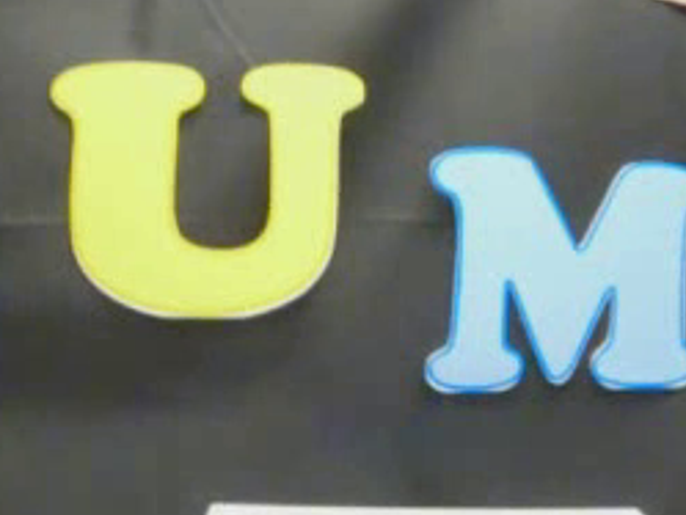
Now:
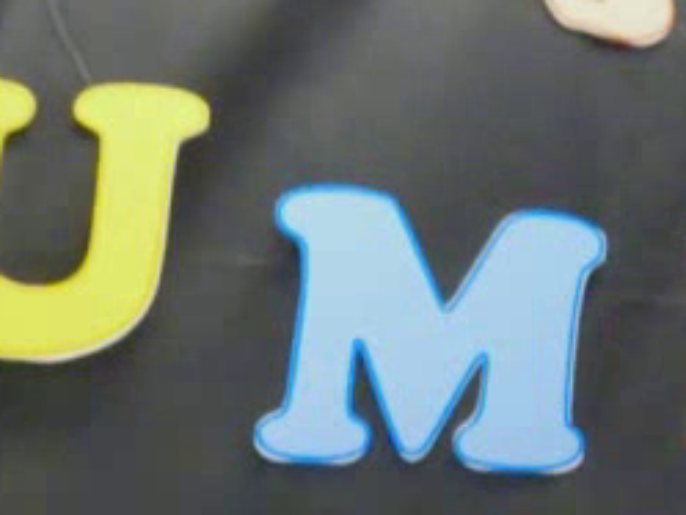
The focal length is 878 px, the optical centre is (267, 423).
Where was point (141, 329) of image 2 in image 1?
[320, 283]
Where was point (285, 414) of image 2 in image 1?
[450, 350]
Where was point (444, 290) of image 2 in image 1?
[576, 234]
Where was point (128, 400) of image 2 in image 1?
[307, 348]
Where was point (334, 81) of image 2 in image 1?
[467, 53]
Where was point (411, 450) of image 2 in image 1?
[557, 375]
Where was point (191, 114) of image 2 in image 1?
[350, 89]
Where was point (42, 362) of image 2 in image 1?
[235, 318]
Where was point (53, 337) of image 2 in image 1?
[243, 295]
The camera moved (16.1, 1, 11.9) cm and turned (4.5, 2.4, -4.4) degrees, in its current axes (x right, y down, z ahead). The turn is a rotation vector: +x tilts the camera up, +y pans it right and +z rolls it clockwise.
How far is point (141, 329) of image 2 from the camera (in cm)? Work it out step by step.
In image 1: (320, 283)
Lens distortion: too large to triangulate
Estimated depth ≈ 89.9 cm
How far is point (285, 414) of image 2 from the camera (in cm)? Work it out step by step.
In image 1: (450, 350)
Lens distortion: too large to triangulate
Estimated depth ≈ 92.4 cm
